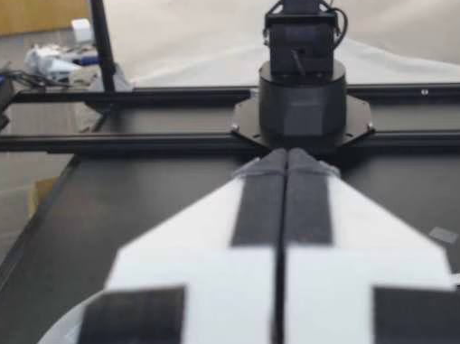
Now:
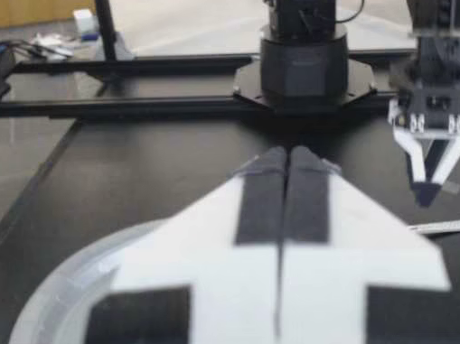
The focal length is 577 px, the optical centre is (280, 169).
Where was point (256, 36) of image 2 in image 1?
[255, 68]
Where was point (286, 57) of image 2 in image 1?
[285, 97]
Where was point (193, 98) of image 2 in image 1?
[192, 135]
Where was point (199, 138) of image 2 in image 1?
[197, 178]
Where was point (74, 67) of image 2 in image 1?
[73, 97]
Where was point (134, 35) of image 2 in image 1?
[133, 64]
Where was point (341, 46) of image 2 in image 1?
[340, 86]
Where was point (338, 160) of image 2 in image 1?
hidden
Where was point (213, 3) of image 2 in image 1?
[213, 32]
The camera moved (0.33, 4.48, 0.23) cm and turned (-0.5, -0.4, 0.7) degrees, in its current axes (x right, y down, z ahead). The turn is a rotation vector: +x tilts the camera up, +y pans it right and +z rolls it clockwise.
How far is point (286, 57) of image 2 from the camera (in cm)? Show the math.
Same point in image 1: (285, 97)
Lens distortion: small
Without the rotation = (285, 97) rotated by (0.5, 0.4, -0.7) degrees = (288, 92)
Parallax in y = 92 - 57 = 35 px
Pixels from centre = 92 - 169 = -77 px
Depth = (focal length · move down - pixels from centre · move ahead) / parallax = (577 · 4.48 - (-77) · 0.23) / 35 = (2584.96 - (-17.71)) / 35 = 2602.67 / 35 = 74.4 cm
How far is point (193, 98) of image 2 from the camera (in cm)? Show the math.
Same point in image 1: (192, 135)
Lens distortion: small
Without the rotation = (192, 135) rotated by (0.5, 0.4, -0.7) degrees = (196, 131)
Parallax in y = 131 - 98 = 33 px
Pixels from centre = 131 - 169 = -38 px
Depth = (focal length · move down - pixels from centre · move ahead) / parallax = (577 · 4.48 - (-38) · 0.23) / 33 = (2584.96 - (-8.74)) / 33 = 2593.7 / 33 = 78.6 cm
